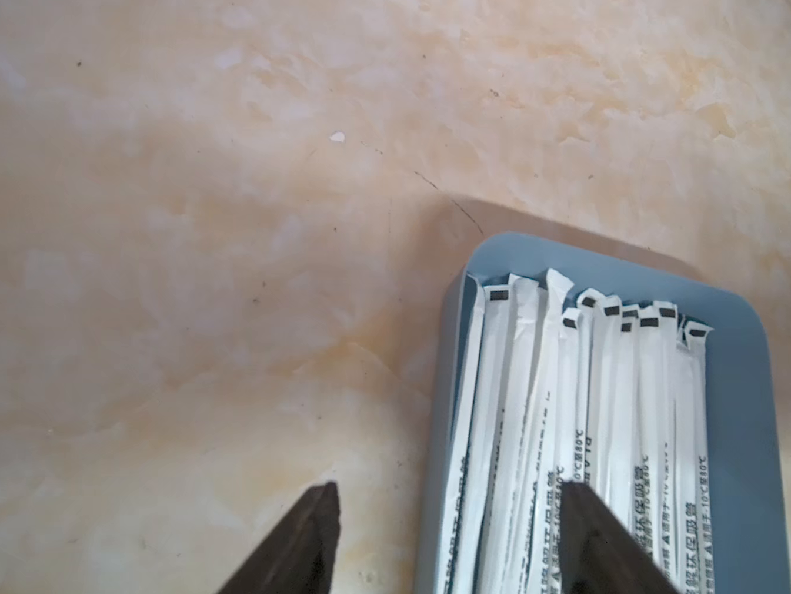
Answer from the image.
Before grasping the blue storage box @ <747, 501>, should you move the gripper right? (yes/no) yes
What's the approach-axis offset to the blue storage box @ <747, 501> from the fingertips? Estimated 8.1 cm.
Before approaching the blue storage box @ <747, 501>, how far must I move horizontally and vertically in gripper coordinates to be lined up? The gripper should go 16.9 cm right and 11.3 cm down.
